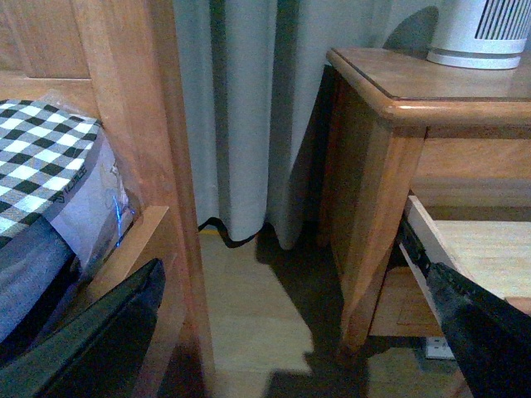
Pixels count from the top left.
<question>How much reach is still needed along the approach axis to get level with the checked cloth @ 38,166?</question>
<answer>Still 13.1cm.</answer>
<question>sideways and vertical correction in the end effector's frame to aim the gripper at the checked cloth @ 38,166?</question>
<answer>Go 16.4cm left and 2.1cm down.</answer>
